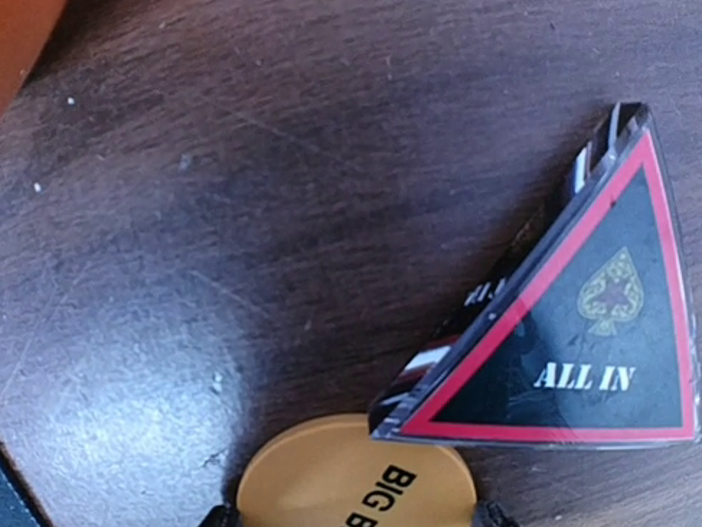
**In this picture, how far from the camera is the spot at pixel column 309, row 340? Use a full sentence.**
The depth of the spot at pixel column 309, row 340 is 8.2 centimetres.

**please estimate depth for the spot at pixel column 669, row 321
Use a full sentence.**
The photo places the spot at pixel column 669, row 321 at a depth of 7.1 centimetres.

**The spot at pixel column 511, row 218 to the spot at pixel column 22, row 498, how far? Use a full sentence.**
The spot at pixel column 511, row 218 and the spot at pixel column 22, row 498 are 12.5 centimetres apart.

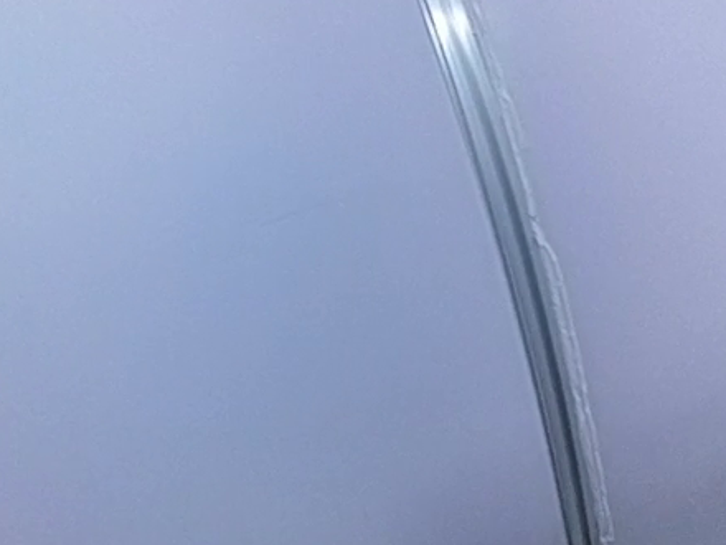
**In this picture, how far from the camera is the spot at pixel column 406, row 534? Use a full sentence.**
The depth of the spot at pixel column 406, row 534 is 51.7 centimetres.

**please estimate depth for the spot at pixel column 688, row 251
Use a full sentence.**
The photo places the spot at pixel column 688, row 251 at a depth of 25.1 centimetres.

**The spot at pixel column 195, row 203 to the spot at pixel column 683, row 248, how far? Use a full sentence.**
The spot at pixel column 195, row 203 and the spot at pixel column 683, row 248 are 37.8 centimetres apart.

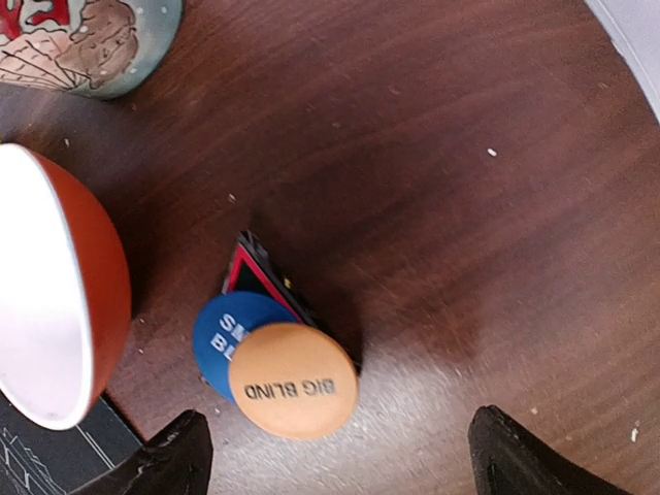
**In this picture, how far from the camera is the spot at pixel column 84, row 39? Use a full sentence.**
The depth of the spot at pixel column 84, row 39 is 8.7 centimetres.

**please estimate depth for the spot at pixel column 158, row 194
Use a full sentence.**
The photo places the spot at pixel column 158, row 194 at a depth of 13.8 centimetres.

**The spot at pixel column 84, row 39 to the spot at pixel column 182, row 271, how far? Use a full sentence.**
The spot at pixel column 84, row 39 and the spot at pixel column 182, row 271 are 10.2 centimetres apart.

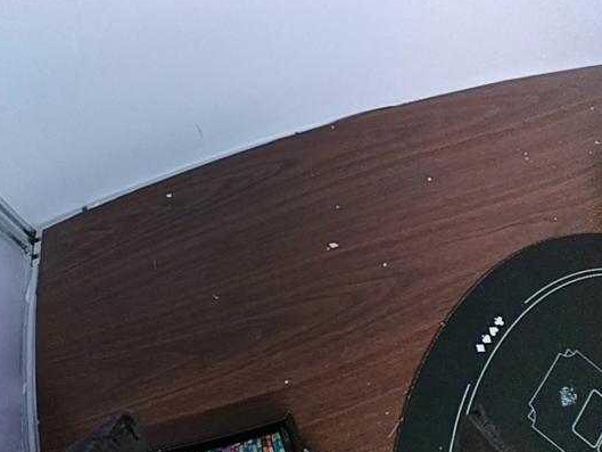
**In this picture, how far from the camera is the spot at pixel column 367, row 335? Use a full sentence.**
The depth of the spot at pixel column 367, row 335 is 32.6 centimetres.

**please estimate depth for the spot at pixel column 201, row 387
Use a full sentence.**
The photo places the spot at pixel column 201, row 387 at a depth of 31.5 centimetres.

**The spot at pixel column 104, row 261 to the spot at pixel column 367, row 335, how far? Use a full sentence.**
The spot at pixel column 104, row 261 and the spot at pixel column 367, row 335 are 30.8 centimetres apart.

